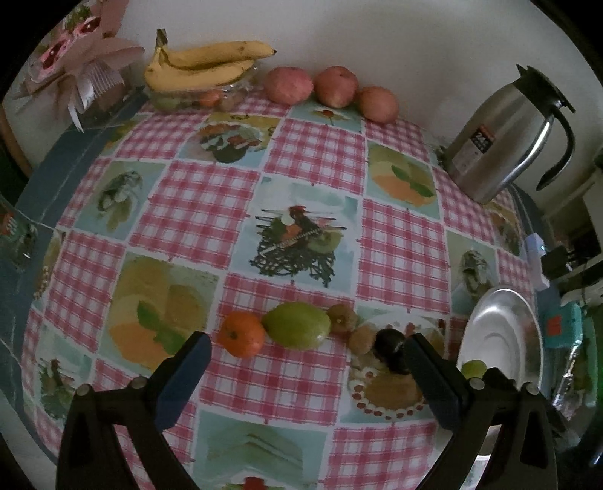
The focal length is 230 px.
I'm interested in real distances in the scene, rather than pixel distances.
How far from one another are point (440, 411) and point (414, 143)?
402 mm

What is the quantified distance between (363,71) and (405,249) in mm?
324

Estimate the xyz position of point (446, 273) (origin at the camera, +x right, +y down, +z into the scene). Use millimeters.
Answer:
(170, 10, 243)

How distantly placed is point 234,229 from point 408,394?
24.0 cm

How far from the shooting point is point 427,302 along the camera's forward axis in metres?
0.23

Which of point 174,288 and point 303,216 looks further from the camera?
point 303,216

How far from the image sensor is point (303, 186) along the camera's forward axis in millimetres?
251

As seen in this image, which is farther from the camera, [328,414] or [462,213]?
[462,213]

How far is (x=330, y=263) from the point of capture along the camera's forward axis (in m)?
0.22

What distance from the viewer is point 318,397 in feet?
0.58

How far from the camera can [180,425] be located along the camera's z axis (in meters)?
0.14

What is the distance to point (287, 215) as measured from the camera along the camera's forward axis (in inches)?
9.25

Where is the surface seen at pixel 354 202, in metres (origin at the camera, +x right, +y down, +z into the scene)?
(0.056, -0.072, 0.255)

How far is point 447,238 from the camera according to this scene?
264 mm

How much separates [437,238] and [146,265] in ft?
1.09

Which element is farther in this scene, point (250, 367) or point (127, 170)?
point (127, 170)

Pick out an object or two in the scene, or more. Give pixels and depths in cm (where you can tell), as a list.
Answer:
- green mango (298, 325): 16.7 cm
- pink bouquet (75, 72)

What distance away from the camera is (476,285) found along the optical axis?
0.25 m
